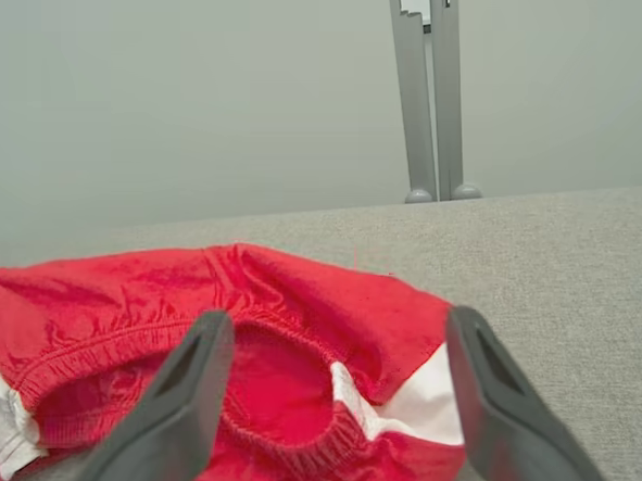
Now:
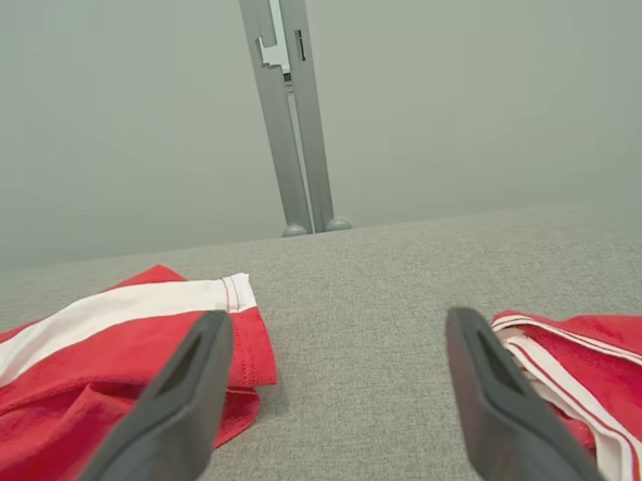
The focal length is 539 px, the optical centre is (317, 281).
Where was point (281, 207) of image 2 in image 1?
[406, 169]
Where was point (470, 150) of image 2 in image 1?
[631, 112]
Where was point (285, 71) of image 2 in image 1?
[425, 21]
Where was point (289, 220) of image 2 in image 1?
[413, 184]
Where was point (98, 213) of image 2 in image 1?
[217, 169]
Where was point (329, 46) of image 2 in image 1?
out of view
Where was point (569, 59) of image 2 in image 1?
out of view
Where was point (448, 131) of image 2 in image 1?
[606, 90]
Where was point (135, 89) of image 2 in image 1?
[262, 40]
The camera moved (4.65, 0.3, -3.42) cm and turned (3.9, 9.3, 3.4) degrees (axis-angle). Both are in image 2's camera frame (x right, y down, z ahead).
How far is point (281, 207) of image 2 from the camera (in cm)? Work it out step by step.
Same point in image 1: (406, 169)
Lens distortion: small
Corrected for the turn = (406, 169) rotated by (-3.9, -9.3, -3.4) degrees = (312, 206)
Shift in x = 312 − 281 = 31 px
Pixels from centre = 312 − 317 = -5 px
Depth = (focal length × move right − pixels from centre × move ahead) ÷ shift = (539 × 4.65 − (-5) × (-3.42)) ÷ 31 = (2506.35 − 17.1) ÷ 31 = 2489.25 ÷ 31 = 80.3 cm
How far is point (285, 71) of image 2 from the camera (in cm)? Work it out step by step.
Same point in image 1: (425, 21)
Lens distortion: small
Corrected for the turn = (425, 21) rotated by (-3.9, -9.3, -3.4) degrees = (321, 66)
Shift in x = 321 − 285 = 36 px
Pixels from centre = 321 − 317 = 4 px
Depth = (focal length × move right − pixels from centre × move ahead) ÷ shift = (539 × 4.65 − 4 × (-3.42)) ÷ 36 = (2506.35 − (-13.68)) ÷ 36 = 2520.03 ÷ 36 = 70.0 cm
